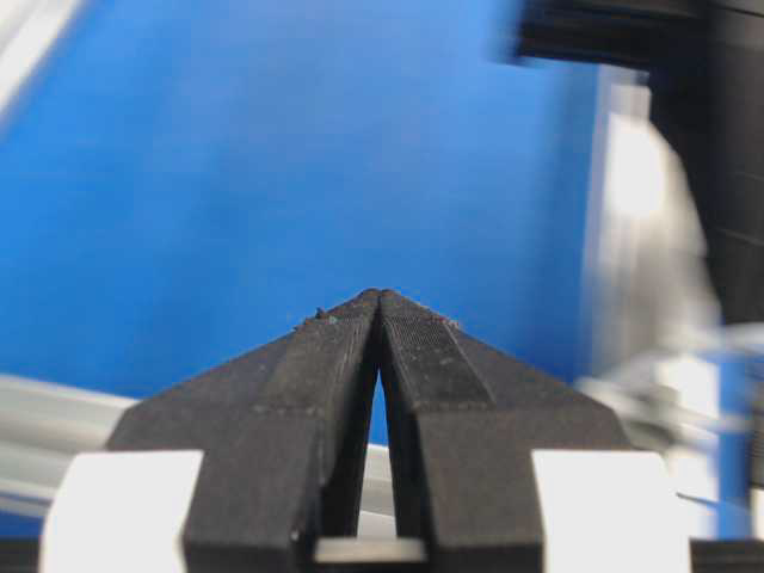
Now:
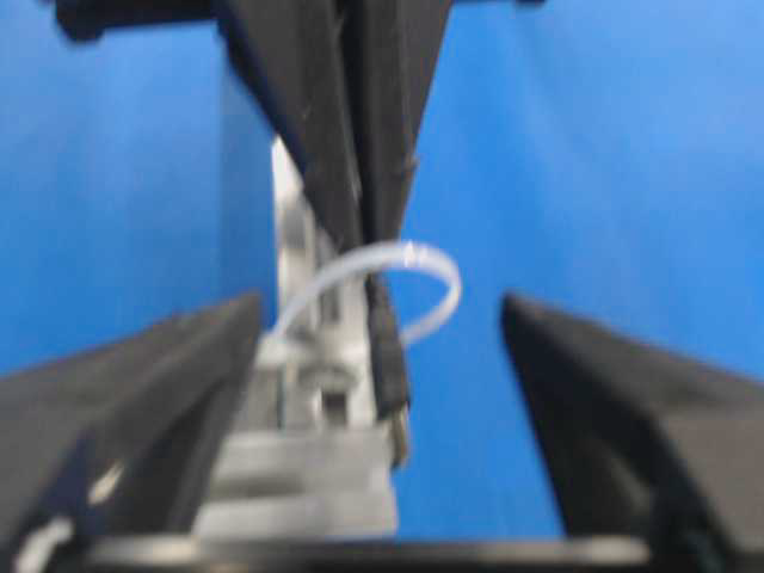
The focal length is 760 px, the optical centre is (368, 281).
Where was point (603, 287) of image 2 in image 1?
out of view
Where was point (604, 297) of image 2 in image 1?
out of view
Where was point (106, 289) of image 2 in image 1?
[430, 295]
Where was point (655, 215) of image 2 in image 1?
out of view
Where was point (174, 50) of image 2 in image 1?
[515, 75]
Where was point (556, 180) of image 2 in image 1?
out of view
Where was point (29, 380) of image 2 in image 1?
on the gripper
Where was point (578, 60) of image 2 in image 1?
out of view
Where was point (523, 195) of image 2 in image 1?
out of view
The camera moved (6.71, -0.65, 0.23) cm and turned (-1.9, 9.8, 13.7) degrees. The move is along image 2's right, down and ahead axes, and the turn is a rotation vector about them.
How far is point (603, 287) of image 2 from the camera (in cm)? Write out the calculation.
Match in image 1: out of view, so can't triangulate
Estimated depth ≈ 27.3 cm
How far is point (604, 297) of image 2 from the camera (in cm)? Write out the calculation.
Match in image 1: out of view, so can't triangulate
Estimated depth ≈ 27.1 cm
